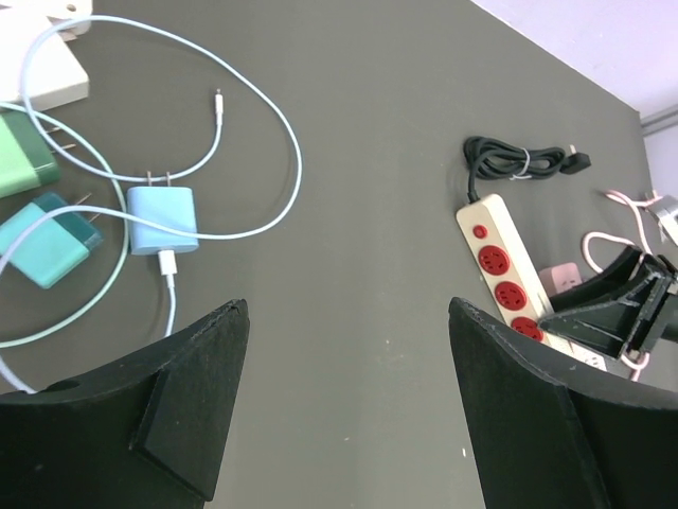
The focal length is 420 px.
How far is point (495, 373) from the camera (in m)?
0.10
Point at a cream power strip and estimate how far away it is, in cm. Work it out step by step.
Position in the image: (485, 223)
Opposite edges: (499, 310), (541, 283)
Apparent size = √((541 - 499)² + (310 - 283)²) = 50 px
Actual size ≈ 5.5 cm
Distance from the camera = focal length · actual size / apparent size = 420 · 5.5 / 50 = 46.2 cm
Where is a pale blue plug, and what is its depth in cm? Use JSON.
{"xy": [167, 206], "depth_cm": 28.3}
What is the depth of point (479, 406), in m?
0.11
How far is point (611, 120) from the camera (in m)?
0.75
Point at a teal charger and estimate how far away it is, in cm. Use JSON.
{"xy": [61, 243], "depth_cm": 24.3}
